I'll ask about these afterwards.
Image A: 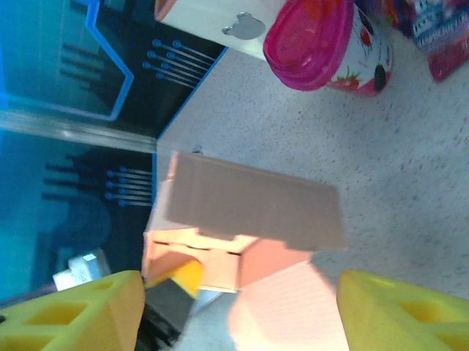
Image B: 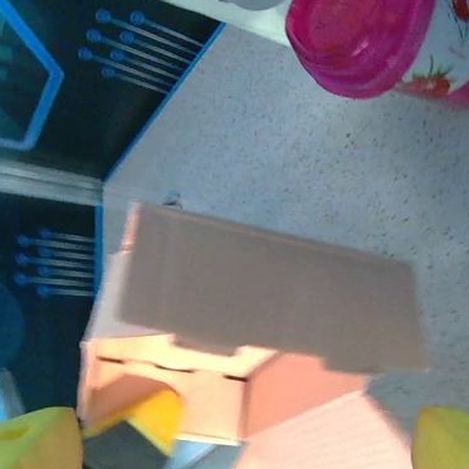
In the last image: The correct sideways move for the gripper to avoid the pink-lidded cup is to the left.
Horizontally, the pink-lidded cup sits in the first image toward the right.
